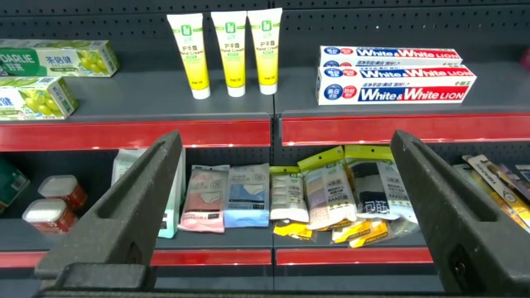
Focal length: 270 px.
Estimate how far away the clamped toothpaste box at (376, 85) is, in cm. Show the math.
Actual size ≈ 21.8 cm
Endpoints: (316, 86), (472, 84)
Size in pixels = √((472 - 316)² + (86 - 84)²) = 156 px
Depth = focal length × actual size / size in pixels = 270 × 21.8 / 156 = 37.7 cm
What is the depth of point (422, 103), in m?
0.399
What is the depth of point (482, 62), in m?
0.500
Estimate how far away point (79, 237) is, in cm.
7.5
